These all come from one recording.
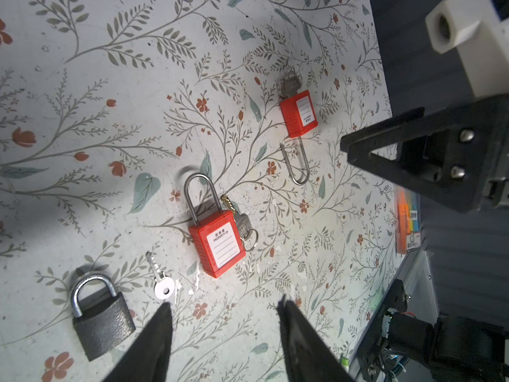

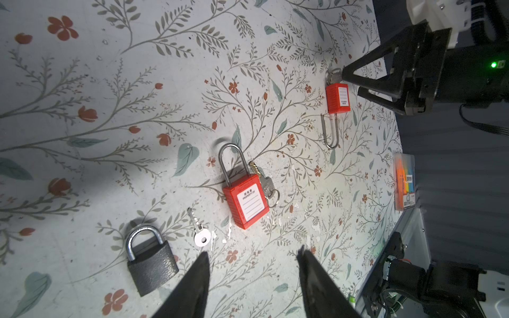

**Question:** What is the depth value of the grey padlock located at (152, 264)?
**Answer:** 14.8 cm, roughly.

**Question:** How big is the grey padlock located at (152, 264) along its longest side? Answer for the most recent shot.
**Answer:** Approximately 5.1 cm.

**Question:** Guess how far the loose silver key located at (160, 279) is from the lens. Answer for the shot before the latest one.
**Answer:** 18.1 cm or so.

